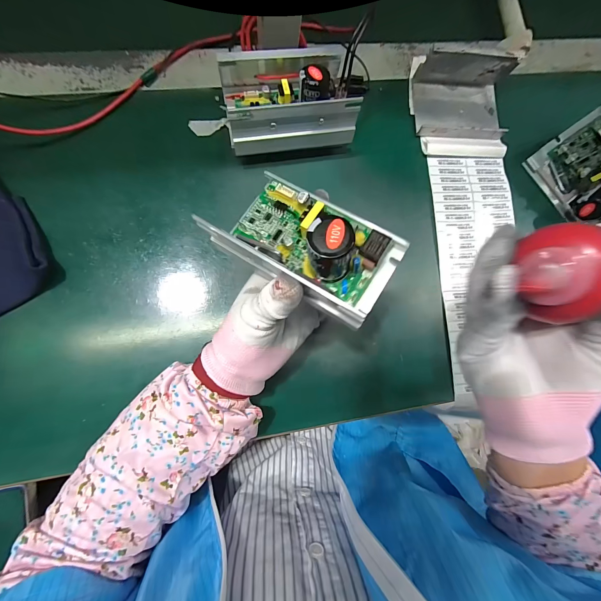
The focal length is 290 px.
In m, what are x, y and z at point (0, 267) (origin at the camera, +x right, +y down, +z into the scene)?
(-0.292, -0.031, 0.283)

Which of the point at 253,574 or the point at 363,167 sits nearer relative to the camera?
the point at 253,574

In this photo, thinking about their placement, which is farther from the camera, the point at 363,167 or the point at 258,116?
the point at 363,167

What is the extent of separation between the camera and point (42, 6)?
0.40 metres

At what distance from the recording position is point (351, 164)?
35.8cm

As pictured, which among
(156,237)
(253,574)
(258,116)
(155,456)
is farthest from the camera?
(156,237)

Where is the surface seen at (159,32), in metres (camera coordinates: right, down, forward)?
(-0.239, -0.453, 0.510)

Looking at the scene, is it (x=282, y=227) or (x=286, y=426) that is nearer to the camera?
(x=282, y=227)

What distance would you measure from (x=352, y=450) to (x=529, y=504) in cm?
16.4

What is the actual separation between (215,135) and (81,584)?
1.378ft

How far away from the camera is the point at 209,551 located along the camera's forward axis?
0.687ft

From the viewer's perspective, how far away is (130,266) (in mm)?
309

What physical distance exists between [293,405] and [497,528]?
21.2cm

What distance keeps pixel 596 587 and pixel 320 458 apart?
0.23m

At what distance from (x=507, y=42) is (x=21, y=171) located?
599mm

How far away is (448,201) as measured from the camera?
0.36 metres

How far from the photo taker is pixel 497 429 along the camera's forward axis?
0.669 ft

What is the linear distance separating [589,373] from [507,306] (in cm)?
8.1

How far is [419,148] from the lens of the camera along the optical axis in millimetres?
367

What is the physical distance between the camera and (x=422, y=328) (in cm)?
32.7

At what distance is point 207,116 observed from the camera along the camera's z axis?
1.120 feet

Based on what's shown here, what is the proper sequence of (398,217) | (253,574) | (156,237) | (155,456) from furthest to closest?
(398,217), (156,237), (155,456), (253,574)

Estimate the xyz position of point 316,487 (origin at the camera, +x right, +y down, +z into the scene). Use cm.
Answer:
(1.6, 19.7, 29.6)
